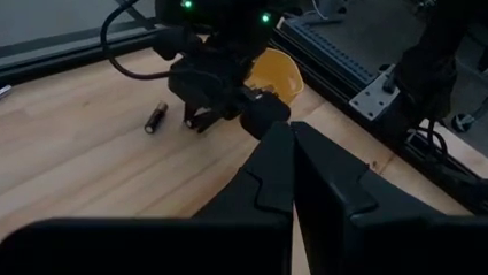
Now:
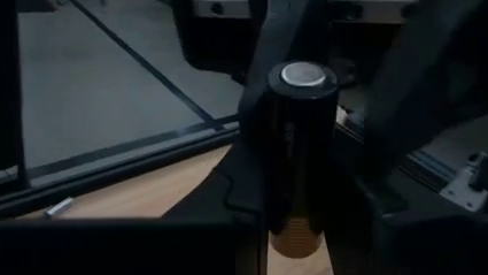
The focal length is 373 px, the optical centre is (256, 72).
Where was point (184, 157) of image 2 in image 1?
[124, 51]
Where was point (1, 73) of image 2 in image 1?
out of view
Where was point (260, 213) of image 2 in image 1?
on the gripper
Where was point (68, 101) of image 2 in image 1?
out of view
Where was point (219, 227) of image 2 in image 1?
on the gripper
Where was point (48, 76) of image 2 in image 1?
out of view
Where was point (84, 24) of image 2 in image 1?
out of view
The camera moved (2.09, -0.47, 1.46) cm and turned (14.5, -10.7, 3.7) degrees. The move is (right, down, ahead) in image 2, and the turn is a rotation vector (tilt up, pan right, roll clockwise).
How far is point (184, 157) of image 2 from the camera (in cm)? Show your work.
In image 1: (124, 51)
Lens distortion: small
Corrected for the turn = (124, 51) rotated by (-14.5, 10.7, -3.7) degrees = (199, 152)
Disparity in x = 199 - 184 = 15 px
Pixels from centre = 199 - 256 = -57 px
Depth = (focal length · move right - pixels from centre · move ahead) / disparity = (373 · 2.09 - (-57) · 1.46) / 15 = (779.57 - (-83.22)) / 15 = 862.79 / 15 = 57.5 cm
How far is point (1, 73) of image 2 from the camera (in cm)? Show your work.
In image 1: out of view, so can't triangulate
Depth by eye ≈ 110.8 cm
